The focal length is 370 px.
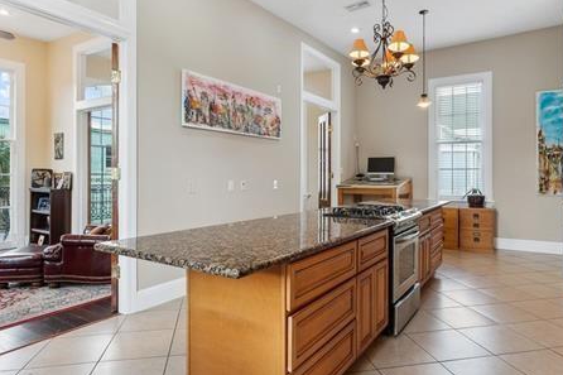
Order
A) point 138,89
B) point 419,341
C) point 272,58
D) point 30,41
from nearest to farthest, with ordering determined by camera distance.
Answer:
1. point 419,341
2. point 138,89
3. point 272,58
4. point 30,41

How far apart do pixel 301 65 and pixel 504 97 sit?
11.0ft

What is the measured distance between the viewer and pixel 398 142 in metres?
6.81

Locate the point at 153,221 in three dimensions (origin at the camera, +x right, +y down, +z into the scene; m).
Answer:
(-1.19, 0.32, 3.44)

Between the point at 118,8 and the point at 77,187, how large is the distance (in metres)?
3.47

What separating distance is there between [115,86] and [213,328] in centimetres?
249

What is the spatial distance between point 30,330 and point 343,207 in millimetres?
2620

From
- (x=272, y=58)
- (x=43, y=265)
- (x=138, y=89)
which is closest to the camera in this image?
(x=138, y=89)

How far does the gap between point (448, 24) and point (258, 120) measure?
3.23 m

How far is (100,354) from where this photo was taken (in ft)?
8.21

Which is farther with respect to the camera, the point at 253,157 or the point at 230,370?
the point at 253,157

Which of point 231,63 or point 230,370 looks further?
point 231,63

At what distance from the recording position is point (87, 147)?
6.01 m

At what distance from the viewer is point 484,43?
5946 mm

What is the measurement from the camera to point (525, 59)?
5.59 m

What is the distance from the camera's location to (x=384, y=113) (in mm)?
6930

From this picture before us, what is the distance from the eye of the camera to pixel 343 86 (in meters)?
6.84

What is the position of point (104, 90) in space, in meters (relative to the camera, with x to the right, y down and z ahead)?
(-2.88, -1.58, 6.02)

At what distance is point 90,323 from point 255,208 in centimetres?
224

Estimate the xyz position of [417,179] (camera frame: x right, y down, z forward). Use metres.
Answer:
(2.50, -0.14, 6.62)

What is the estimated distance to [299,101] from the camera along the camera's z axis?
547cm

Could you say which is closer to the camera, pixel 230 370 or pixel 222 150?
pixel 230 370

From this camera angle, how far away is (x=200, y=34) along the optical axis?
3928mm
